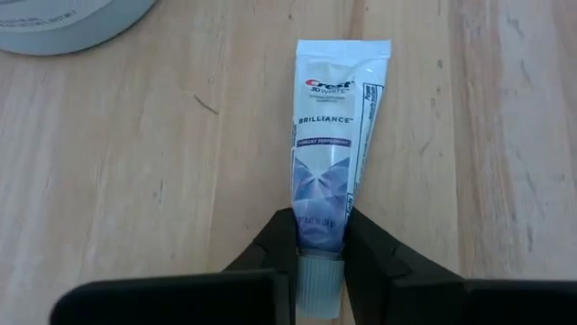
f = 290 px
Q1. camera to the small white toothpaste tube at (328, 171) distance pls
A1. 9.0 centimeters.

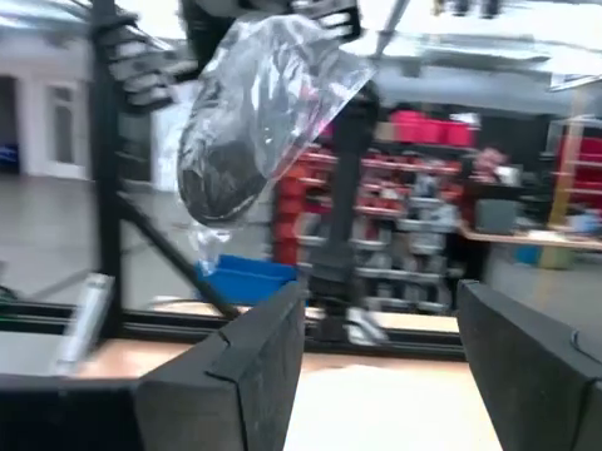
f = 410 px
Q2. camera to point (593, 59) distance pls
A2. 393.3 centimeters.

